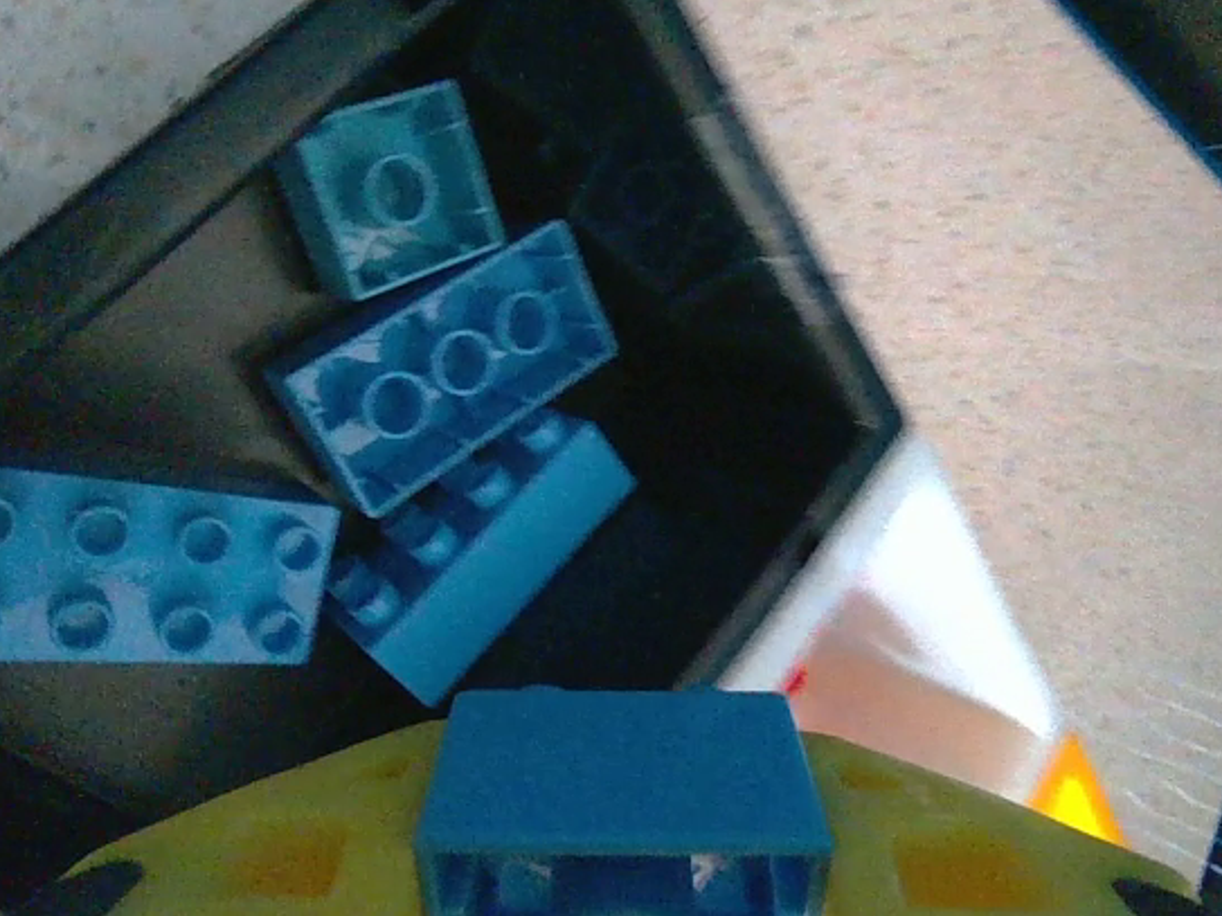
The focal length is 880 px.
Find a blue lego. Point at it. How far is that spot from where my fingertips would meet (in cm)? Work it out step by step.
Where the fingertips would meet: at (621, 777), depth ≈ 9.3 cm
Blue lego: at (617, 840), depth ≈ 6.5 cm
Forward = object depth - fingertip depth = 6.5 - 9.3 = -2.8 cm
Right of the fingertips ≈ -0.1 cm
Down from the fingertips ≈ -0.5 cm
Distance = √(forward² + right² + down²) = √((-2.8)² + (-0.1)² + (-0.5)²) = 2.8 cm
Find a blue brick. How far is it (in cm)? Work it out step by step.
Pixel: (32, 563)
Opposite edges: (110, 660), (125, 481)
Span in pixels = √((125 - 110)² + (660 - 481)²) = 180 px
Real span ≈ 3.1 cm
Depth = focal length × real span / span in pixels = 880 × 3.1 / 180 = 15.2 cm
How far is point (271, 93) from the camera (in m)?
0.10
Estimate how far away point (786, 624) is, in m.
0.16
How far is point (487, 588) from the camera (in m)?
0.17
